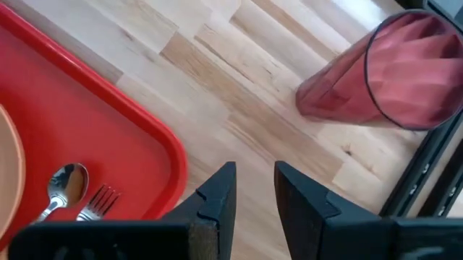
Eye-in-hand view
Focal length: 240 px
Operator: Does the dark red cup come after or before the image centre in a left-to-right scan?
Robot: after
Operator: To back away from the dark red cup, should the gripper move toward the right or left side of the image?
Robot: left
